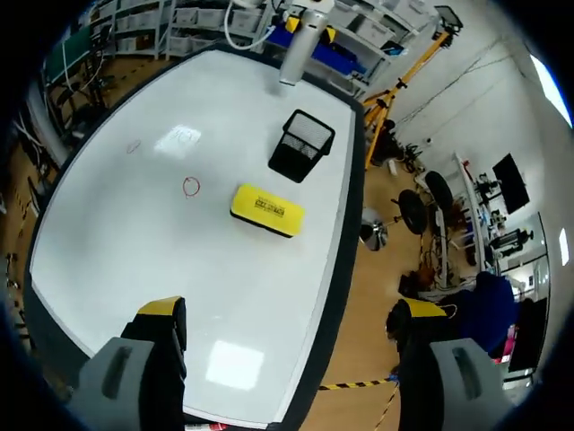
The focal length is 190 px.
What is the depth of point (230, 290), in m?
0.245
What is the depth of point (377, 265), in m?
1.392
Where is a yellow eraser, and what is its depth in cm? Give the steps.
Location: (256, 206)
Endpoints: (234, 197), (300, 224)
Size in the image = sqrt((300 - 234)^2 + (224 - 197)^2) = 71 px
Physical size ≈ 10.8 cm
Distance = focal length * physical size / size in the image = 190 * 10.8 / 71 = 28.9 cm
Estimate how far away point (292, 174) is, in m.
0.339
